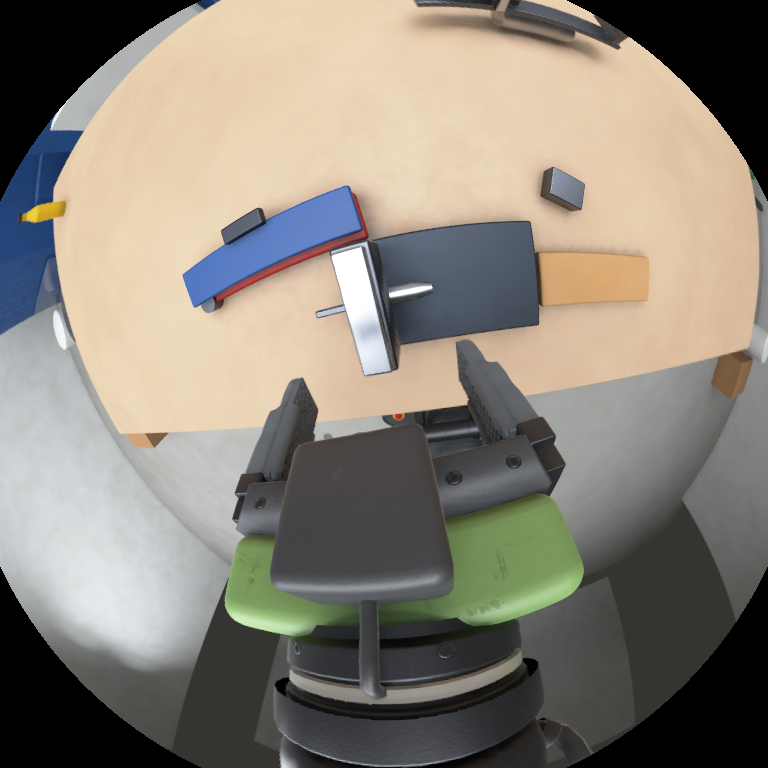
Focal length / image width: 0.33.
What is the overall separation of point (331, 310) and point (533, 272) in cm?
23.5

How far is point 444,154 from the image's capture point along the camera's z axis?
205 mm

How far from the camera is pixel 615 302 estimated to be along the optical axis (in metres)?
0.257

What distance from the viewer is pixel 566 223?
222 millimetres

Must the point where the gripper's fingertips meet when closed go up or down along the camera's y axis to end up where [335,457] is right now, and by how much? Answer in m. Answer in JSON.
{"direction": "down", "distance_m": 0.019}

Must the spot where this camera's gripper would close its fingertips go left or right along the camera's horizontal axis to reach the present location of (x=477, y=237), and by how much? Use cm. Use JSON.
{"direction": "right", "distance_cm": 10.3}

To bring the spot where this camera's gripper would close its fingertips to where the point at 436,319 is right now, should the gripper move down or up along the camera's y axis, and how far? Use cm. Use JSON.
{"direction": "up", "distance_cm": 7.1}

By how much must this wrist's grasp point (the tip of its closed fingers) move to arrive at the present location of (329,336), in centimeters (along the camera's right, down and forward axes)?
(-7.1, -5.9, 17.4)

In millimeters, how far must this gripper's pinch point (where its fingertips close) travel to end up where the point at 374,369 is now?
68

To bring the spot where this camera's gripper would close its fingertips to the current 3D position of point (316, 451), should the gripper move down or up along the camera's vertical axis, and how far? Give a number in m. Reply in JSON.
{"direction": "down", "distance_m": 0.019}

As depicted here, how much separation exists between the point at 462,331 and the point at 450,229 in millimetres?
120

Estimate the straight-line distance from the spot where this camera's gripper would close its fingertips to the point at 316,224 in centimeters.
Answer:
19.2

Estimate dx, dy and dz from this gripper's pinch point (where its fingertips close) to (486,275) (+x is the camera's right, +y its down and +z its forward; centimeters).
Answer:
(11.6, -11.8, 9.6)

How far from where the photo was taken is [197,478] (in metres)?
1.976

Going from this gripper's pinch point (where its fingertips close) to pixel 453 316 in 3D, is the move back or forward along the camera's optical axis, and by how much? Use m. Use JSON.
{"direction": "forward", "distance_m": 0.124}

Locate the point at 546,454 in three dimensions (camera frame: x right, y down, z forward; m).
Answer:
(0.054, 0.024, 0.072)

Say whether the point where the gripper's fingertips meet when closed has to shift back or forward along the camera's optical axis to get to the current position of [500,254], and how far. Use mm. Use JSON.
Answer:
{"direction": "forward", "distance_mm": 82}

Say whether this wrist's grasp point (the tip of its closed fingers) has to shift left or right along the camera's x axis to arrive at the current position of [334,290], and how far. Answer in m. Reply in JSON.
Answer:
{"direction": "left", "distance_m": 0.061}

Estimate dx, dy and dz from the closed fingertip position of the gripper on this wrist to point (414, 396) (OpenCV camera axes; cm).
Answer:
(4.5, 2.2, 20.7)

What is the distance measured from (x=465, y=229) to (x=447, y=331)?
121 millimetres
